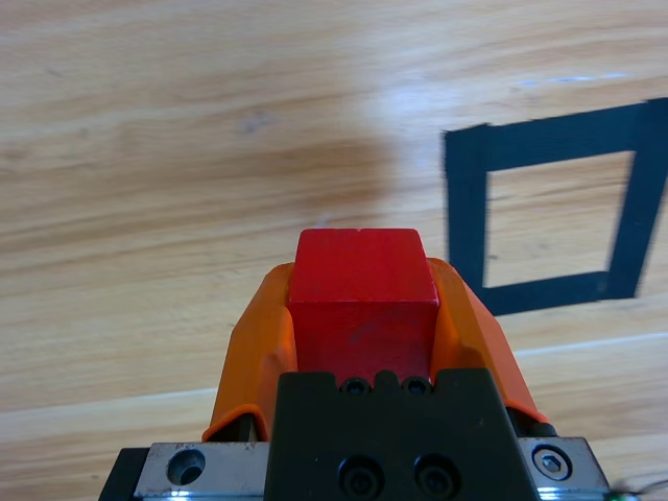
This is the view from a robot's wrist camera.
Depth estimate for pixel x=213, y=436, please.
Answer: roughly 83 millimetres
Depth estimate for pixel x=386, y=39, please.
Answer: roughly 155 millimetres
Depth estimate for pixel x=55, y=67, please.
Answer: roughly 157 millimetres
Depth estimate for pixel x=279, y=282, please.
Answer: roughly 123 millimetres
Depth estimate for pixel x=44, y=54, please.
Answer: roughly 155 millimetres
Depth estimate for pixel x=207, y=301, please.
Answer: roughly 211 millimetres
